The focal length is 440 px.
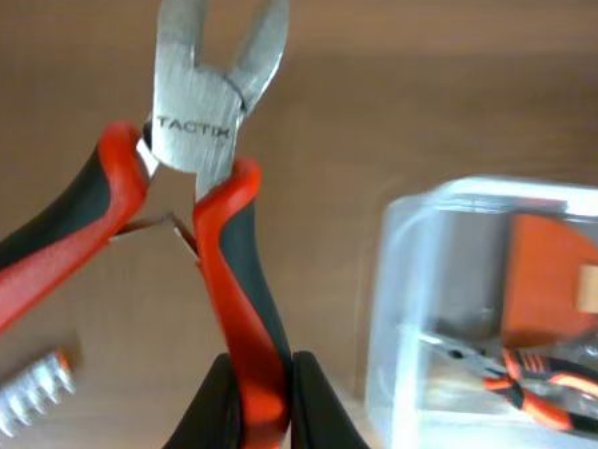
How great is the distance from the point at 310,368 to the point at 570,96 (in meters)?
0.36

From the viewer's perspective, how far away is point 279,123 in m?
0.32

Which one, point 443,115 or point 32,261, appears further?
point 443,115

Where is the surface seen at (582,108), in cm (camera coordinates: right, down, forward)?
(21.9, -8.9, 34.7)

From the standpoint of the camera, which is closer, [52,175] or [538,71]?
[52,175]

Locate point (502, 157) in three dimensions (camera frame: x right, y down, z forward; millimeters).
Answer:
(154, -51, 340)

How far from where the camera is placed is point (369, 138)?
326mm

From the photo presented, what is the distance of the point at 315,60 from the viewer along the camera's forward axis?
31.9 centimetres

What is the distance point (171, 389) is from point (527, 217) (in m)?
0.29

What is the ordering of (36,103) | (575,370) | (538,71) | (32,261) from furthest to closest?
(538,71)
(575,370)
(36,103)
(32,261)

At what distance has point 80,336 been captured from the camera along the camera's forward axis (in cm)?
30.3

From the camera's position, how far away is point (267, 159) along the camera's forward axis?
12.47 inches

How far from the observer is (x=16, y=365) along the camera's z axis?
297 millimetres

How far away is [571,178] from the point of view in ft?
1.14

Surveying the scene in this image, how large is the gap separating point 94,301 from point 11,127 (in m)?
0.14

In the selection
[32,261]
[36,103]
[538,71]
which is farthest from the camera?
[538,71]

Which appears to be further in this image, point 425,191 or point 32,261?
point 425,191

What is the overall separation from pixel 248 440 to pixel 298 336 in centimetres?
24.9

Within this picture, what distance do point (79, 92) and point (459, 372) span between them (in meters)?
0.35

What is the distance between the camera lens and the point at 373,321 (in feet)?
1.08

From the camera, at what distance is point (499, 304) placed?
0.34 m

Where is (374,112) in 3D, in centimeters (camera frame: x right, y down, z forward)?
(5.5, -8.3, 32.6)

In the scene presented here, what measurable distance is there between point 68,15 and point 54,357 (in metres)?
0.24
